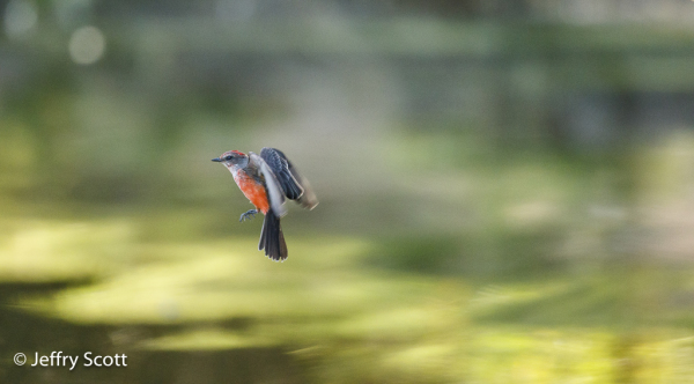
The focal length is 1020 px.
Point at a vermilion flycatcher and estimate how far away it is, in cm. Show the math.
Pixel: (268, 192)
Edges: (251, 152), (286, 258)
Size in pixels = sqrt((286 - 251)^2 + (258 - 152)^2) = 112 px
Actual size ≈ 12.8 cm
Distance from the camera = focal length * actual size / size in pixels = 1020 * 12.8 / 112 = 116.6 cm
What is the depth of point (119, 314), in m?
1.534
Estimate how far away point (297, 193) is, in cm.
115.5
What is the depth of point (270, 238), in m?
1.170
